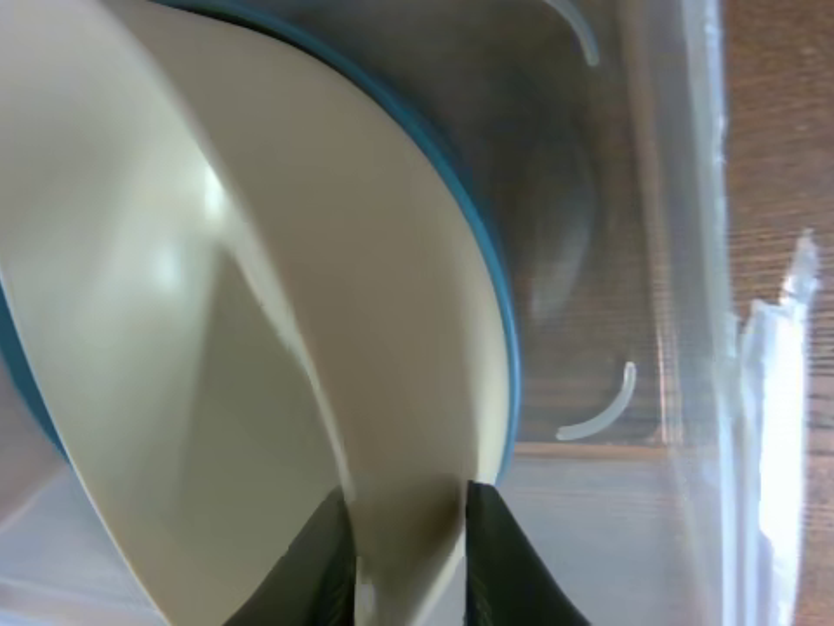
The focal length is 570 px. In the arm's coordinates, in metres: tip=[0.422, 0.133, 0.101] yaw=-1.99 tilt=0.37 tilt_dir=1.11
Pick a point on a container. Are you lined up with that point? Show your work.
Container: at (563, 89)
Going straight down, the gripper lands at: (516, 293)
Offset right in the picture ~ 0.008 m
Offset up in the picture ~ 0.063 m
Picture right, in the arm's axes = (cos(yaw), sin(yaw)) = (cos(-1.99), sin(-1.99)) = (-0.407, -0.913)
Picture up, in the arm's axes = (-sin(yaw), cos(yaw)) = (0.913, -0.407)
Move = offset right * picture right + offset up * picture up = 0.008 * (-0.407, -0.913) + 0.063 * (0.913, -0.407) = (0.054, -0.033) m
New position = tip + move = (0.422, 0.133) + (0.054, -0.033) = (0.476, 0.100) m
Distance to move = sqrt(0.054**2 + (-0.033)**2) = 0.063 m
Lined up (within 0.02 m)? 0.063 >= 0.02, so no
